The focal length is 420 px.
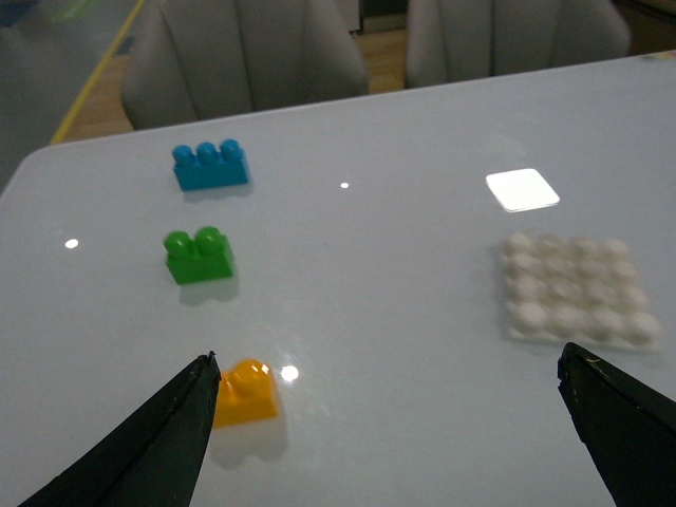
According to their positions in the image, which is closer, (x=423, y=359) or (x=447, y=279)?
(x=423, y=359)

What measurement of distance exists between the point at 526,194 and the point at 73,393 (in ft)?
1.822

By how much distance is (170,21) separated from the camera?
0.813 metres

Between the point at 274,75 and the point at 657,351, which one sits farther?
the point at 274,75

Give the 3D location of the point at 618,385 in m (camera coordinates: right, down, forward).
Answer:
(0.055, 0.025, 0.082)

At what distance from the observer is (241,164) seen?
22.59 inches

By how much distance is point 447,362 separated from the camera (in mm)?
382

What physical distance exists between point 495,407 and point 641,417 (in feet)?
0.984

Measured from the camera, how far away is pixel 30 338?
1.432 ft

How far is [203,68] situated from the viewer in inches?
33.93

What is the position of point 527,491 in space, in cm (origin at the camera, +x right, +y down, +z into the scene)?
(13.9, 17.0, 30.5)

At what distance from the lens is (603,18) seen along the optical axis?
2.789ft

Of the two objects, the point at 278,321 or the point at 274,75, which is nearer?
the point at 278,321

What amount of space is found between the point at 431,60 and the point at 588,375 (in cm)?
89.0

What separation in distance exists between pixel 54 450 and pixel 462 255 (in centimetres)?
43.1

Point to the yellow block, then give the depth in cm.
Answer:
[245, 392], 32.3 cm

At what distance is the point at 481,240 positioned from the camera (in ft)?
1.601

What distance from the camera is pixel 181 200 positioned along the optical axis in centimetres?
58.3
